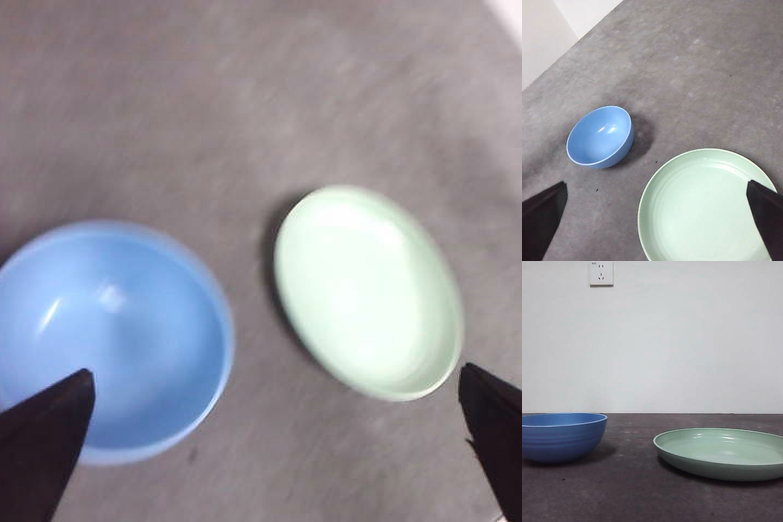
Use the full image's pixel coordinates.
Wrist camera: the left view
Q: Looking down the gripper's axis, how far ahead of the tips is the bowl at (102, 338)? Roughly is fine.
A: 186 millimetres.
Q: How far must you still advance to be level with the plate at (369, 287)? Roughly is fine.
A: 316 millimetres.
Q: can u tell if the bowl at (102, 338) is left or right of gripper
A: Left.
